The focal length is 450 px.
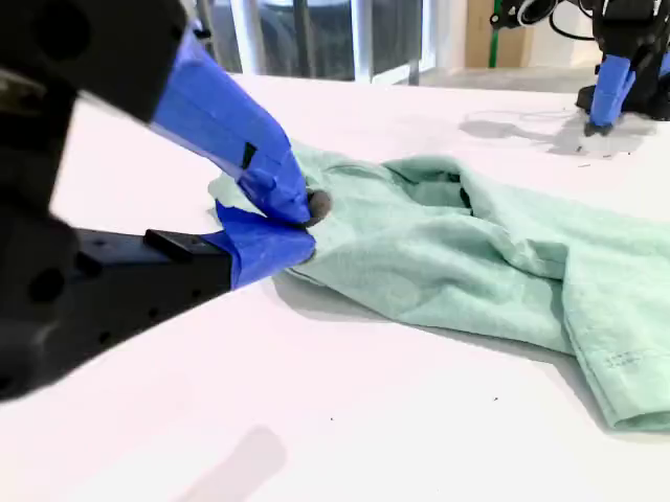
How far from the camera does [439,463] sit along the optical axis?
13.8 cm

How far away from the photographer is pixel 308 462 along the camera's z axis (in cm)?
13.9

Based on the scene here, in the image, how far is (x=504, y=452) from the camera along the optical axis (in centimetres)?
14.1

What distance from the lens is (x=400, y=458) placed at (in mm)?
139
